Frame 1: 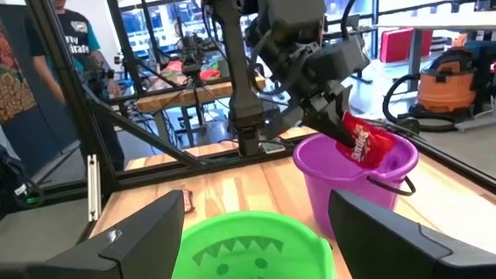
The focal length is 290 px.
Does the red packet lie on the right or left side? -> right
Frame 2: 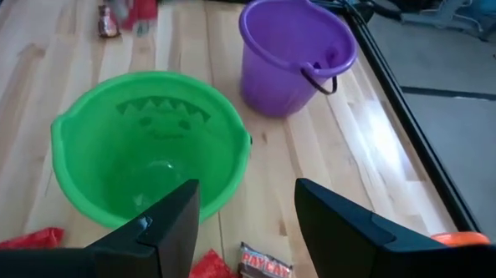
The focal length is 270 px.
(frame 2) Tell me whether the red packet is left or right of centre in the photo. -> left
